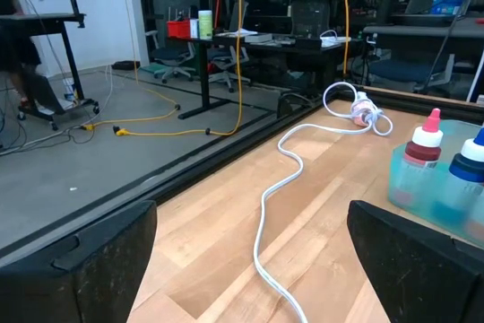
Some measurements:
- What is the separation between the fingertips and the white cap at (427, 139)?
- 29.9cm away.
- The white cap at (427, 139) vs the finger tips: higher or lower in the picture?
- The white cap at (427, 139) is higher in the picture.
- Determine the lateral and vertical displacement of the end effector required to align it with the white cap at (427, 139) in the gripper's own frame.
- Move 20.9cm right and 2.6cm down.
